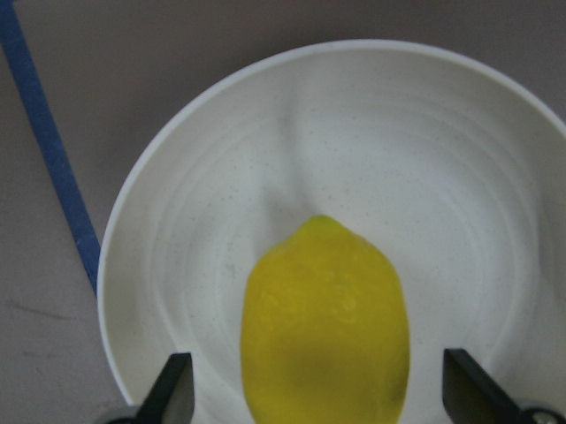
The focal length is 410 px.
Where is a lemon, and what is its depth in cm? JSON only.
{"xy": [325, 339], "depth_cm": 11.9}
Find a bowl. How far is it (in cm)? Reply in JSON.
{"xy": [408, 141], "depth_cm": 16.3}
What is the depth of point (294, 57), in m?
0.14
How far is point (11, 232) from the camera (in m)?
0.18
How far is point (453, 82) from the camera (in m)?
0.15
